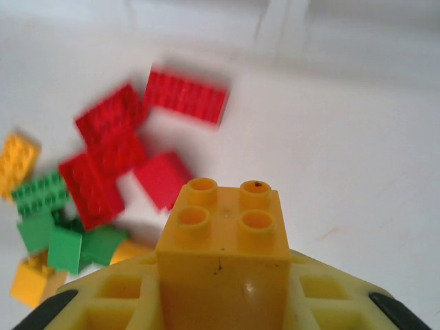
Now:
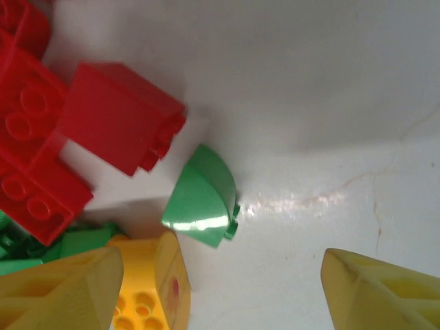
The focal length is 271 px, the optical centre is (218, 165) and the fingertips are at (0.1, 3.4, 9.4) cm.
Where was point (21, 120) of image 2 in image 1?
[112, 159]
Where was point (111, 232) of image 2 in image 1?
[125, 236]
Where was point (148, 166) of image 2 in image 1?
[169, 208]
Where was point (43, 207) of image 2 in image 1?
[97, 206]
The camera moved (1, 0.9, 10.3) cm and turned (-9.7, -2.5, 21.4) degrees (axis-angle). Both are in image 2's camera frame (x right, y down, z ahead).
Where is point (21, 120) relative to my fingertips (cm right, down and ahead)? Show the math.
Same point in image 1: (112, 159)
Lens distortion: small
With the camera's turn undone = (112, 159) rotated by (9.7, 2.5, -21.4) degrees = (121, 151)
Disparity in x = 121 - 21 = 100 px
Pixels from centre = 121 - 218 = -97 px
Depth = (focal length × move right - pixels from centre × move ahead) / disparity = (271 × 1 - (-97) × 10.3) / 100 = (271 - (-999.1)) / 100 = 1270.1 / 100 = 12.7 cm
Right of the camera ≈ -9.4 cm
Down from the camera ≈ -2.1 cm
Offset = (right, down, depth) - fingertips = (-9.4, -2.1, 12.7) - (0.1, 3.4, 9.4) = (-9.5, -5.5, 3.3) cm
Would the fingertips close on that exact spot? no
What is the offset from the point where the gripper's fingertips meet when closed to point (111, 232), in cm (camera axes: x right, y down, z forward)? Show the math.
Same point in image 1: (125, 236)
Lens distortion: small
With the camera's turn undone = (125, 236) rotated by (9.7, 2.5, -21.4) degrees = (163, 214)
Disparity in x = 163 - 111 = 52 px
Pixels from centre = 163 - 218 = -55 px
Depth = (focal length × move right - pixels from centre × move ahead) / disparity = (271 × 1 - (-55) × 10.3) / 52 = (271 - (-566.5)) / 52 = 837.5 / 52 = 16.1 cm
Right of the camera = (x - centre x) × depth / focal length = (111 - 218) × 16.1 / 271 = -6.4 cm
Down from the camera = (y - centre y) × depth / focal length = (232 - 165) × 16.1 / 271 = 4.0 cm
Offset = (right, down, depth) - fingertips = (-6.4, 4.0, 16.1) - (0.1, 3.4, 9.4) = (-6.5, 0.6, 6.7) cm
Would the fingertips close on that exact spot? no
